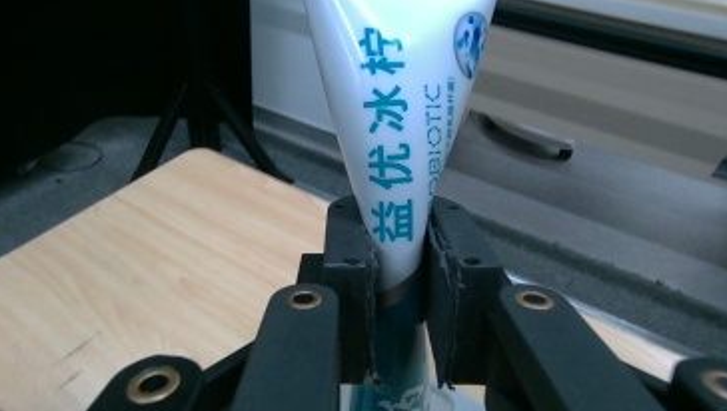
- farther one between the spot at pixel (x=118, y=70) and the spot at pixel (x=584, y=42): spot at pixel (x=118, y=70)
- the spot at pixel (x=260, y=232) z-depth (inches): 18.7
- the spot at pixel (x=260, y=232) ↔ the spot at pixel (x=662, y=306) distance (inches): 48.9
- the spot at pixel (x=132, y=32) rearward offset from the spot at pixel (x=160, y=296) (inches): 39.4
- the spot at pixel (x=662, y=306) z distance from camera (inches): 48.4
